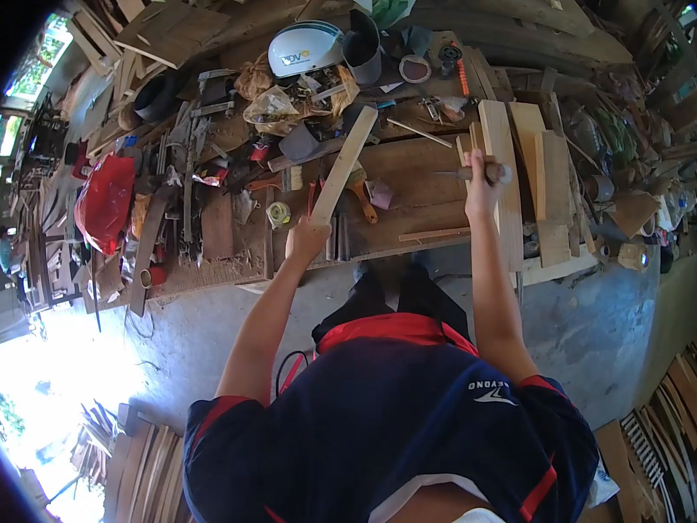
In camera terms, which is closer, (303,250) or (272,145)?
(303,250)

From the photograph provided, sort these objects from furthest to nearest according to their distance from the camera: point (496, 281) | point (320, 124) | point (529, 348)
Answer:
point (529, 348), point (320, 124), point (496, 281)

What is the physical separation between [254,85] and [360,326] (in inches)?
29.22

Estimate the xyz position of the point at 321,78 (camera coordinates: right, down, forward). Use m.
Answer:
(-0.089, -0.523, 0.635)

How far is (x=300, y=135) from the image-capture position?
68.7 cm

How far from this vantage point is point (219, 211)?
0.783 meters

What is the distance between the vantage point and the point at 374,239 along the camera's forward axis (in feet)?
2.433

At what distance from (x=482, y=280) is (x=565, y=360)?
159.7cm

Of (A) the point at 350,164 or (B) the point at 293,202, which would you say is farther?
(B) the point at 293,202

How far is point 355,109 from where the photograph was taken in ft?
2.090

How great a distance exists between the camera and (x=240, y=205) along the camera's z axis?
79.0cm

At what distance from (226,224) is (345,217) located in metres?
0.382

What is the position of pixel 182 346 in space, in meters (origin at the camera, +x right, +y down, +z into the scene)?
(-1.257, 0.611, 1.649)

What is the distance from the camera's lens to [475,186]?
0.399m

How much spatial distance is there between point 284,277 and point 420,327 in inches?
10.71

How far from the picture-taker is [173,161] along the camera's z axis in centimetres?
73.5

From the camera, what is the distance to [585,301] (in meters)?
1.242

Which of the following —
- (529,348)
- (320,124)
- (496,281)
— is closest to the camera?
(496,281)

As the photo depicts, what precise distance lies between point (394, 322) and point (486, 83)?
2.835 feet

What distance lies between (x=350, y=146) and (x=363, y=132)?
0.053 m

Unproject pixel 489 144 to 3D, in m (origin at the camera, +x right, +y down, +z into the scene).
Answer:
(0.361, -0.311, 0.584)

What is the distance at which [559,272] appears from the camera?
1.234 meters
